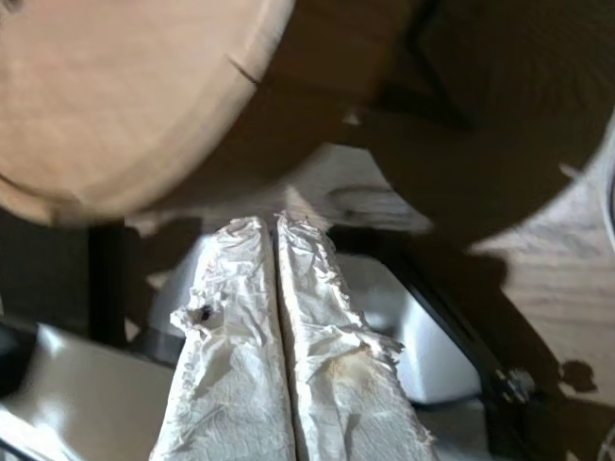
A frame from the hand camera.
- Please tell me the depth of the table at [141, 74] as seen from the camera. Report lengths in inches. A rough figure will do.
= 14
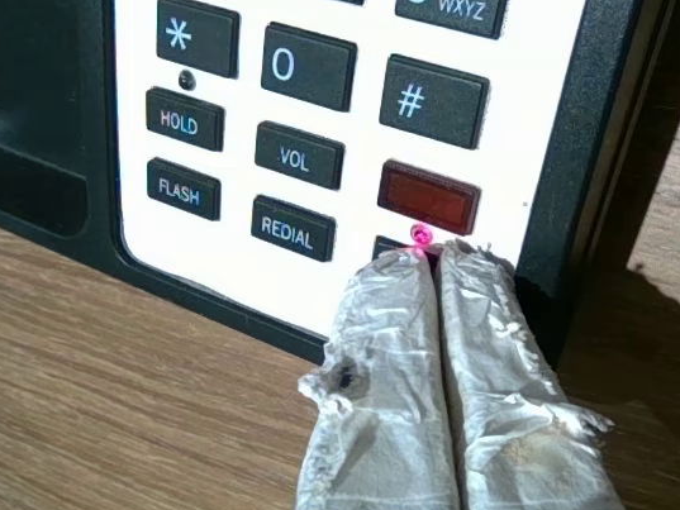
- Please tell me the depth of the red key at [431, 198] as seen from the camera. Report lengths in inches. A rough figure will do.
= 5
